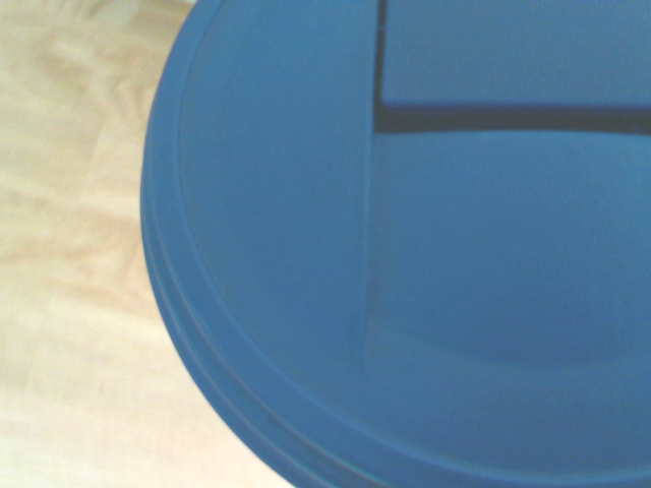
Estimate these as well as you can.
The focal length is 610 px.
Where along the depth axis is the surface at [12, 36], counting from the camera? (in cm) 35.6 centimetres
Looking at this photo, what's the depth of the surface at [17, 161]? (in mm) 352 millimetres
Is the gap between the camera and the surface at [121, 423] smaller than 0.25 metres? no
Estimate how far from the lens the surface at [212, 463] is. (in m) 0.350 metres
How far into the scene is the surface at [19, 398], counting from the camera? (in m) 0.344 metres
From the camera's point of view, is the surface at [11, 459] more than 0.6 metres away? no
